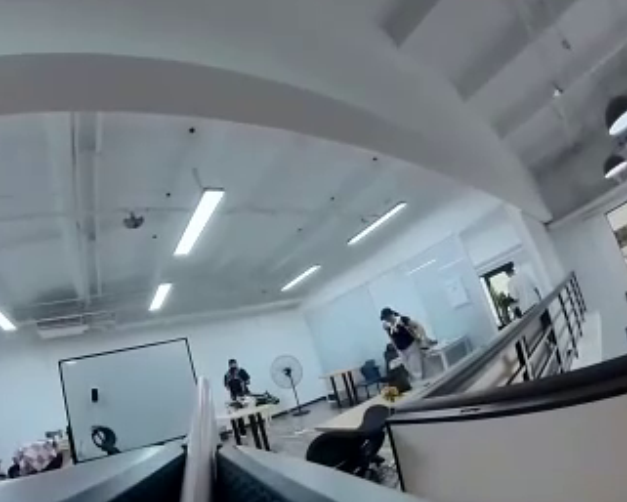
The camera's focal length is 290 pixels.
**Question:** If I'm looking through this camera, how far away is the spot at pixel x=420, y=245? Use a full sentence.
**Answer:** The distance from the camera to the spot at pixel x=420, y=245 comes out to 5.77 metres.

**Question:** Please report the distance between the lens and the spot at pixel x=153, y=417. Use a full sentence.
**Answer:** The estimated depth of the spot at pixel x=153, y=417 from the camera is 1.99 metres.

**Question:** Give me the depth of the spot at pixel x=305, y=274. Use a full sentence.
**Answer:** The camera sees the spot at pixel x=305, y=274 at a depth of 6.62 metres.

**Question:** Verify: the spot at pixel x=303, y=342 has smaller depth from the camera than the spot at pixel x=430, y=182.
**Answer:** nope

